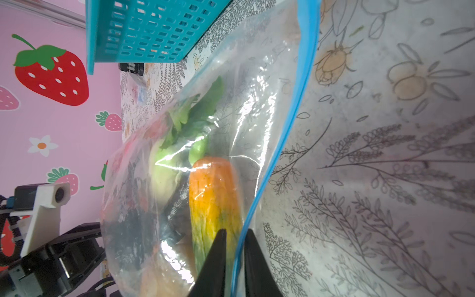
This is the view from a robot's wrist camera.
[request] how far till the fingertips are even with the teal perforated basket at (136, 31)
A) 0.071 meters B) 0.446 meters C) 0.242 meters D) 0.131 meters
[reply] D)
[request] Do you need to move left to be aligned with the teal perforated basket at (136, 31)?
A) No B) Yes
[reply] B)
